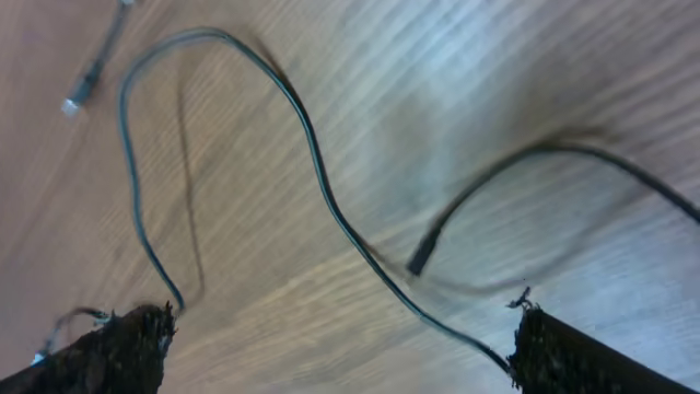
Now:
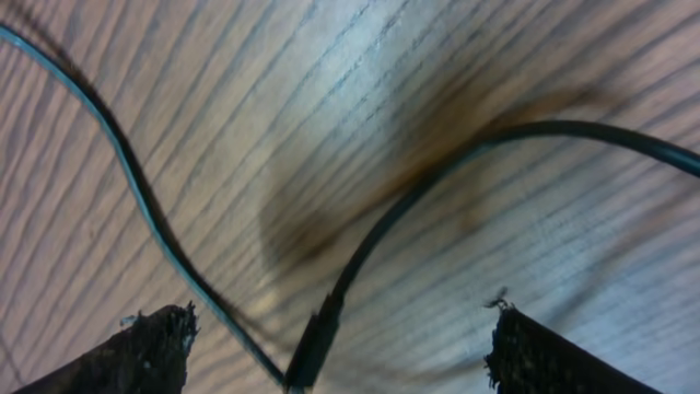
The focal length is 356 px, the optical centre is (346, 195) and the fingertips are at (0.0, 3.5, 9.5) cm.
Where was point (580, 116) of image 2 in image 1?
[591, 143]
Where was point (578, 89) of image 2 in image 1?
[590, 128]
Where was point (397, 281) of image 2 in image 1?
[468, 228]
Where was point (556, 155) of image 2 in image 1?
[573, 163]
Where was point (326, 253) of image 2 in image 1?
[426, 209]
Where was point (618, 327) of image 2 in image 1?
[600, 268]
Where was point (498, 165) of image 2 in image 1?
[539, 165]
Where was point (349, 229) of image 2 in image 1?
[444, 193]
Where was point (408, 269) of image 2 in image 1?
[475, 221]
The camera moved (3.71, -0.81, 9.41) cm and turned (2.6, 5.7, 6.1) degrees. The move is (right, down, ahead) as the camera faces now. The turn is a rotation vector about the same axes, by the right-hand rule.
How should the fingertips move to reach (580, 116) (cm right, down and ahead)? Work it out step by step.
In image 1: (591, 143)
Lens distortion: small
With the camera's turn undone = (591, 143) rotated by (-2.6, -5.7, -6.1) degrees = (535, 140)
Parallax in x = 535 - 580 = -45 px
Pixels from centre = 535 - 346 = 189 px
Depth = (focal length * move right - pixels from centre * move ahead) / parallax = (356 * 3.71 - 189 * 9.41) / (-45) = (1320.76 - 1778.49) / (-45) = -457.73 / (-45) = 10.2 cm
Right of the camera = (x - centre x) * depth / focal length = (580 - 346) * 10.2 / 356 = 6.7 cm
Down from the camera = (y - centre y) * depth / focal length = (116 - 195) * 10.2 / 356 = -2.3 cm
From the fingertips = (right, down, depth) - fingertips = (6.7, -2.3, 10.2) - (0.0, 3.5, 9.5) = (6.7, -5.8, 0.7) cm
Between the fingers? no
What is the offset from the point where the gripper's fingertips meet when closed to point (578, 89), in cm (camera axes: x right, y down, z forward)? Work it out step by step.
In image 1: (590, 128)
Lens distortion: small
With the camera's turn undone = (590, 128) rotated by (-2.6, -5.7, -6.1) degrees = (532, 126)
Parallax in x = 532 - 578 = -46 px
Pixels from centre = 532 - 346 = 186 px
Depth = (focal length * move right - pixels from centre * move ahead) / parallax = (356 * 3.71 - 186 * 9.41) / (-46) = (1320.76 - 1750.26) / (-46) = -429.5 / (-46) = 9.3 cm
Right of the camera = (x - centre x) * depth / focal length = (578 - 346) * 9.3 / 356 = 6.1 cm
Down from the camera = (y - centre y) * depth / focal length = (89 - 195) * 9.3 / 356 = -2.8 cm
From the fingertips = (right, down, depth) - fingertips = (6.1, -2.8, 9.3) - (0.0, 3.5, 9.5) = (6.1, -6.3, -0.2) cm
Between the fingers? no
